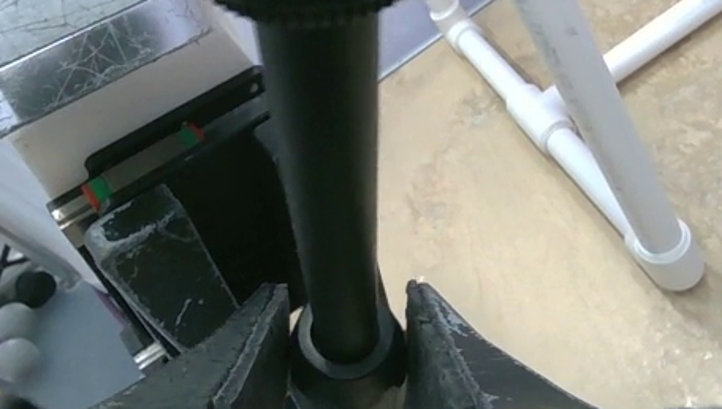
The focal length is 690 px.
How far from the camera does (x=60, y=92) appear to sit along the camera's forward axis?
0.111 m

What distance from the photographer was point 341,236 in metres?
0.092

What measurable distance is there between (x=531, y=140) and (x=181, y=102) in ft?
1.514

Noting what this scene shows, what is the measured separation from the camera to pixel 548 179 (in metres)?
0.564

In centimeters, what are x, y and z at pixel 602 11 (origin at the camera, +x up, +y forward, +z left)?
(18.2, 64.2, -22.8)

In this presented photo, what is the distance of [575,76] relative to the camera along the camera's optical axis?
315 millimetres

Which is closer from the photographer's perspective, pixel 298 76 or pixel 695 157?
pixel 298 76

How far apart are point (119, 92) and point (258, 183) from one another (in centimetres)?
4.1

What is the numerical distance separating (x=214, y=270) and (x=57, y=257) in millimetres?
828

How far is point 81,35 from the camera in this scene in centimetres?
10.9

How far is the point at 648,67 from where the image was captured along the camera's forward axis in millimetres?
571

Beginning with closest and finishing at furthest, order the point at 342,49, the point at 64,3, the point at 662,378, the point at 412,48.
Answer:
1. the point at 342,49
2. the point at 64,3
3. the point at 662,378
4. the point at 412,48

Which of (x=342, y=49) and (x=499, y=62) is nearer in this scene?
(x=342, y=49)

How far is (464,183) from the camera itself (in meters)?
0.618

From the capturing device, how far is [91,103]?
14.4 cm

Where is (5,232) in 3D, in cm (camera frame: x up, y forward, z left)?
(-3.4, 85.3, 44.5)

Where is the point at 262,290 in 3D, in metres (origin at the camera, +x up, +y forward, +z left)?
(-0.017, 0.134, 0.019)

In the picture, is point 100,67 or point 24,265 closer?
point 100,67

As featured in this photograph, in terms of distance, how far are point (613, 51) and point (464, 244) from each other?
0.202m

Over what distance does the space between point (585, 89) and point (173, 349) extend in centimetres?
23.1

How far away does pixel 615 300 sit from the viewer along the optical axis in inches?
18.56

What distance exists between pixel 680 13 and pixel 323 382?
1.734 ft

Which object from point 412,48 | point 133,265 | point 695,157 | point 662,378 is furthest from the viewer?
point 412,48
